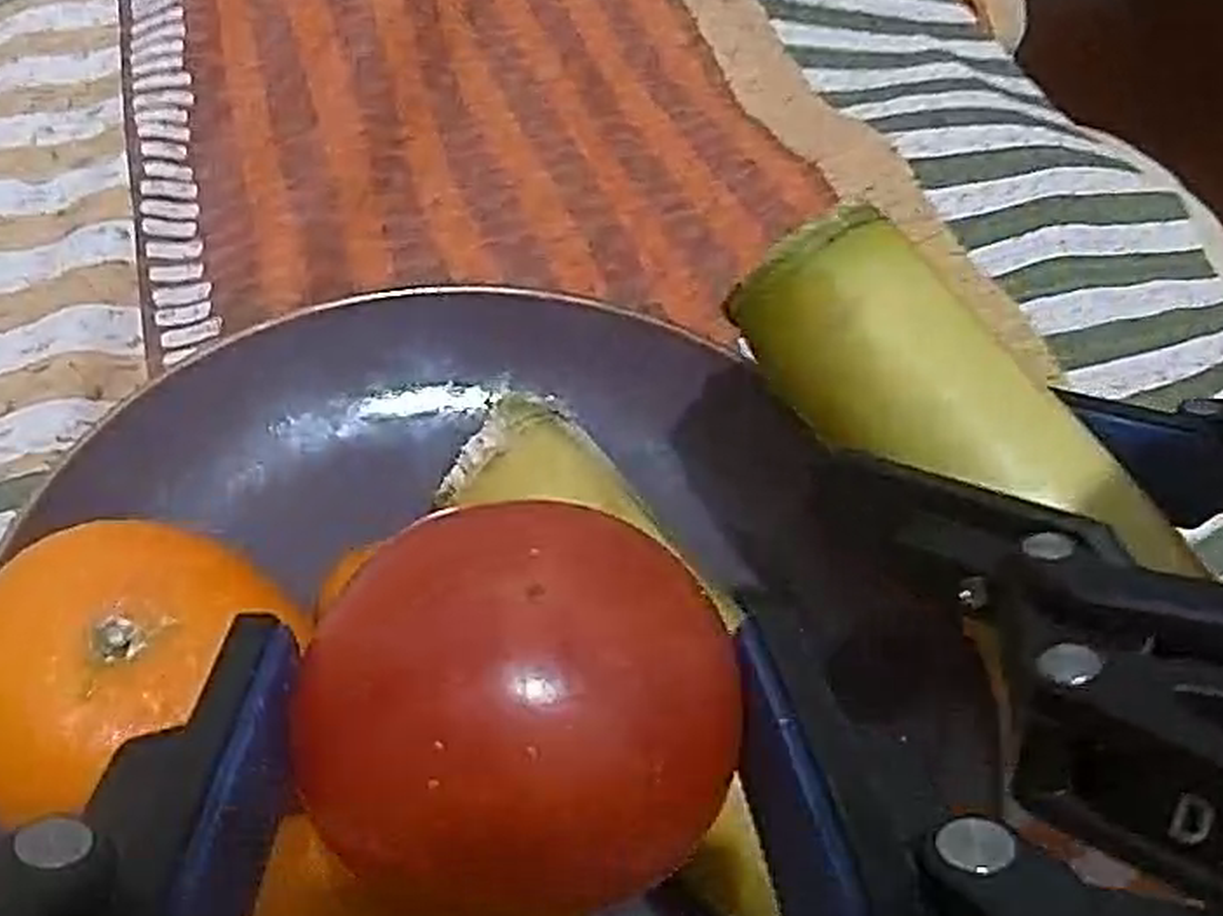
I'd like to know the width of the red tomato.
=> 4.6 centimeters
